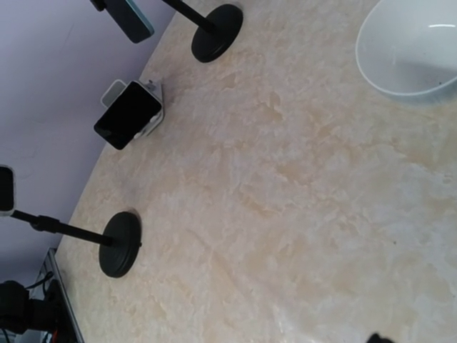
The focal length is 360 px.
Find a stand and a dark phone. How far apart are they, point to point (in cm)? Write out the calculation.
Stand: at (119, 242), depth ≈ 57.3 cm
Dark phone: at (133, 108), depth ≈ 62.1 cm
Offset across the image ≈ 22.4 cm
Depth offset = 62.1 − 57.3 = 4.8 cm
Straight-line distance = √(offset across the image² + depth offset²) = √(22.4² + 4.8²) = 22.9 cm
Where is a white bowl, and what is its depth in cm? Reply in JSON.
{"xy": [407, 41], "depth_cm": 30.5}
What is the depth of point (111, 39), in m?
0.78
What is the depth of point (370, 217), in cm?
31.0
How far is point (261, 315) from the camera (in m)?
0.35
